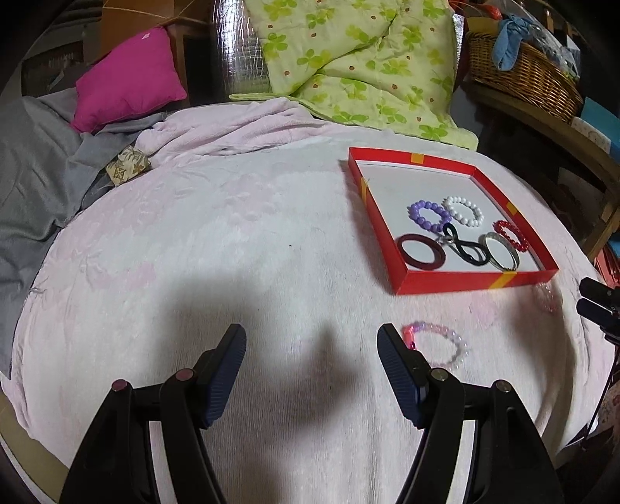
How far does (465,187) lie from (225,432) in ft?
1.537

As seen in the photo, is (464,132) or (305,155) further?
(464,132)

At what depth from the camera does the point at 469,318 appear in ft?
0.590

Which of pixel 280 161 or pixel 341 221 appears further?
pixel 280 161

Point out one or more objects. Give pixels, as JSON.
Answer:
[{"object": "pink-and-clear bracelet", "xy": [440, 342]}]

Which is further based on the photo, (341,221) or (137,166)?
(137,166)

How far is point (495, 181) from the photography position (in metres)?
0.409

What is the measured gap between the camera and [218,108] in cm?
49.5

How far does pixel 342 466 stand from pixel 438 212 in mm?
292

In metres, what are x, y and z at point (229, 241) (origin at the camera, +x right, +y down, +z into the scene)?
(-0.085, -0.026, 0.241)

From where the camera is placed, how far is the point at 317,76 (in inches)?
25.80

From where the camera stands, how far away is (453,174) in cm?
37.0

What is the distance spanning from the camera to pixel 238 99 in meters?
0.584

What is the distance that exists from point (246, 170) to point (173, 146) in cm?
26.6

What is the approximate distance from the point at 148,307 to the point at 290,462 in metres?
0.178

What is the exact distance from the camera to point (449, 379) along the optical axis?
6.9cm

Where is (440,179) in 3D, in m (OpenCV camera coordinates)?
(0.223, -0.148, 0.343)

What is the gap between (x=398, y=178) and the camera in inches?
13.10
